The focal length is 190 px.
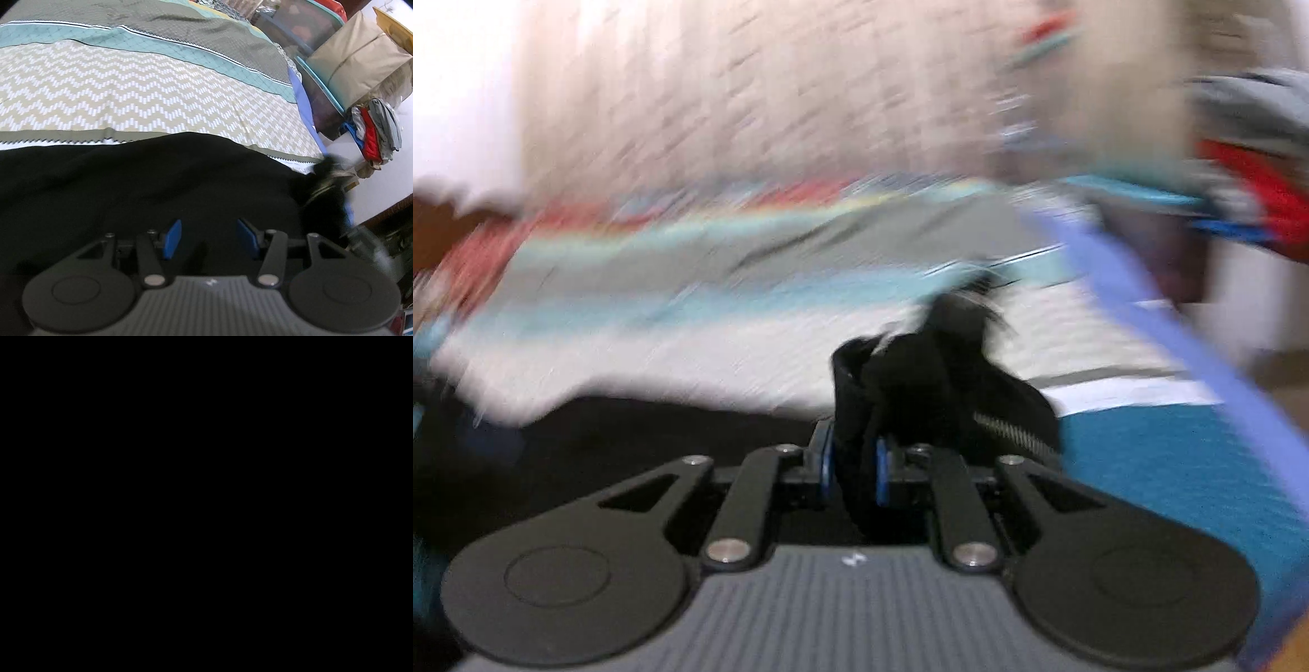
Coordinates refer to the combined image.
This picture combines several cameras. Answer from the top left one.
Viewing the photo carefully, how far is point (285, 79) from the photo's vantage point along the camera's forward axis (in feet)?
1.944

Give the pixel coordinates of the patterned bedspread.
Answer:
[145, 85]

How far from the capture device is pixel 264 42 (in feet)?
1.834

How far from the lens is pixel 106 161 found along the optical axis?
160mm

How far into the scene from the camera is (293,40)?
28.24 inches

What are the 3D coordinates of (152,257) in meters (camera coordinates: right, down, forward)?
(-0.025, 0.034, 0.072)

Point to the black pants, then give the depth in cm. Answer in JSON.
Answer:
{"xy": [145, 181], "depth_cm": 17.8}

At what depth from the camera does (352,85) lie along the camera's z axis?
1.681 feet

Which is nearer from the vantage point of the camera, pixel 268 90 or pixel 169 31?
pixel 169 31

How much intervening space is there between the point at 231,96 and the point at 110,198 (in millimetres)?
301

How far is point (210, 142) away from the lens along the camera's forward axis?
23.8 cm

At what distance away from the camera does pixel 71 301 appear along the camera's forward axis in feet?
0.128

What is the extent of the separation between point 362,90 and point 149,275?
0.795m

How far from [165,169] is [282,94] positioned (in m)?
0.526

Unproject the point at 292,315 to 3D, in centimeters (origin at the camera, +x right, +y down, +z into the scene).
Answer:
(2.4, 4.1, 4.1)

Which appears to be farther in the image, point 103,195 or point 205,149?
point 205,149

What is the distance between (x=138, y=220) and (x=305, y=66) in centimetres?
85.1

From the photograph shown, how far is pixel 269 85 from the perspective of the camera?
537 millimetres

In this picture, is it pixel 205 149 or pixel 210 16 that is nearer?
pixel 205 149
